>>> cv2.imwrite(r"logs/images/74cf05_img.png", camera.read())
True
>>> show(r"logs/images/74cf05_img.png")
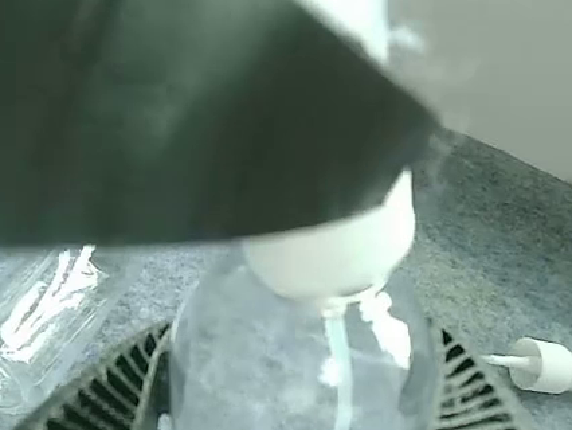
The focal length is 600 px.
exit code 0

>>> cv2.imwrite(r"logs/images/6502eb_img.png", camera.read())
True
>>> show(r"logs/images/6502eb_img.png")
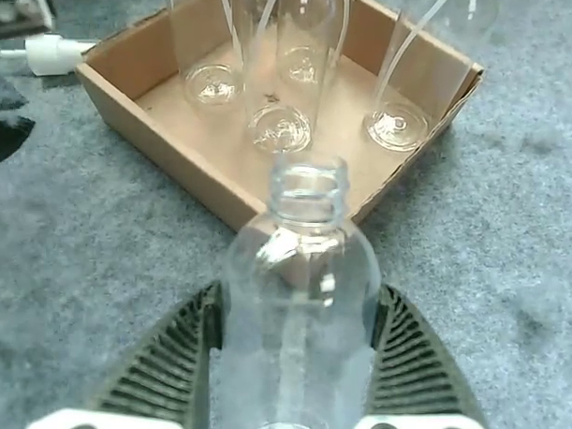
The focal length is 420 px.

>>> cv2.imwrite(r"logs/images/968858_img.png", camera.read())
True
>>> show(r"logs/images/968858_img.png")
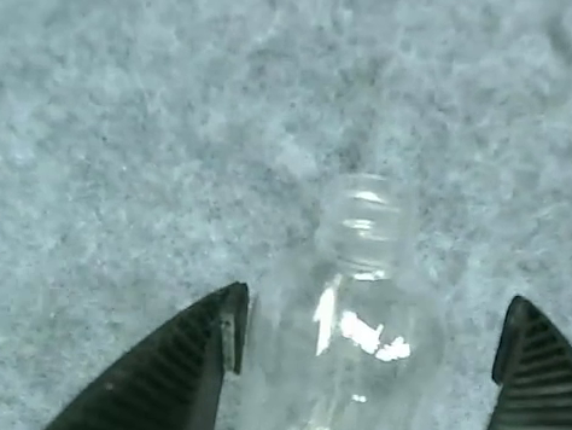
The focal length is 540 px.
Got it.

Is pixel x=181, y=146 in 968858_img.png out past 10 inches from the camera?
No.
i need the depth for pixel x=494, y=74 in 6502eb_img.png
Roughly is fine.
12 inches from the camera.
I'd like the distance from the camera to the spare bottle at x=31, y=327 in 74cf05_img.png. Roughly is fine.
9 inches.
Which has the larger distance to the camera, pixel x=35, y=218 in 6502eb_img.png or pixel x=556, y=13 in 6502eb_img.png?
pixel x=556, y=13 in 6502eb_img.png
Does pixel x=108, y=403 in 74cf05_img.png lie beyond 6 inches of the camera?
No.
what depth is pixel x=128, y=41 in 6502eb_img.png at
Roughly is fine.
9 inches, roughly.
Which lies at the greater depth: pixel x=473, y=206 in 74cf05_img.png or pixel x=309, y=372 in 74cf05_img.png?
I think pixel x=473, y=206 in 74cf05_img.png.
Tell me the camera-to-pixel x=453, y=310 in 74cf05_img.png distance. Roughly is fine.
About 12 inches.
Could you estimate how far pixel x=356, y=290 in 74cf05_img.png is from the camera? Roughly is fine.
About 4 inches.
